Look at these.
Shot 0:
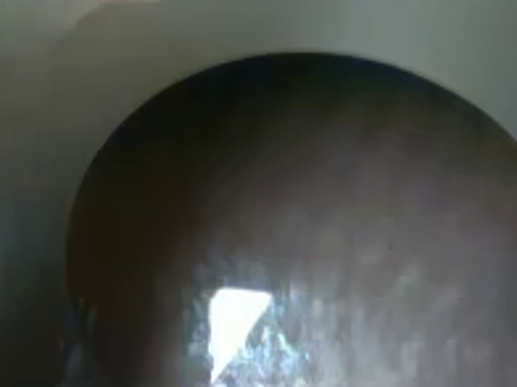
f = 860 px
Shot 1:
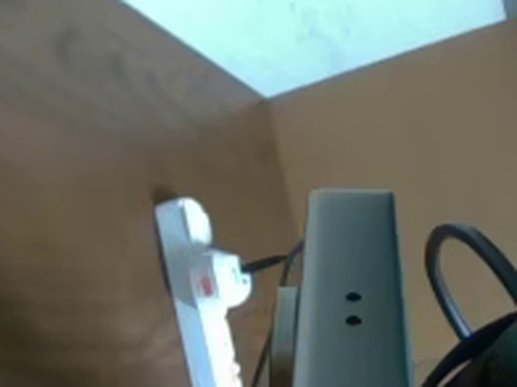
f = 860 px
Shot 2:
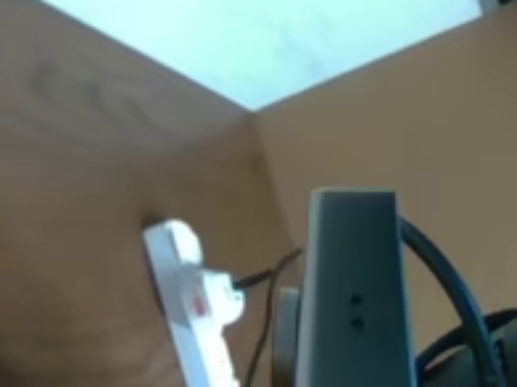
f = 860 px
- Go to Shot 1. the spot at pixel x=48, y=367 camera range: 22.8 in.
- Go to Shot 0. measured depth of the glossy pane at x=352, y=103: 2.9 in.
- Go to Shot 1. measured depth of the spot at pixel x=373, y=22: 41.3 in.
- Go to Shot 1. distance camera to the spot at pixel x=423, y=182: 44.1 in.
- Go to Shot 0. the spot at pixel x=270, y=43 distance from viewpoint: 2.8 in.
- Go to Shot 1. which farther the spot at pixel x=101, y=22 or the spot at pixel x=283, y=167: The spot at pixel x=283, y=167.
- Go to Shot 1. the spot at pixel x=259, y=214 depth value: 42.3 in.
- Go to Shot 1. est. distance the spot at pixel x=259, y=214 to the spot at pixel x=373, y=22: 10.9 in.
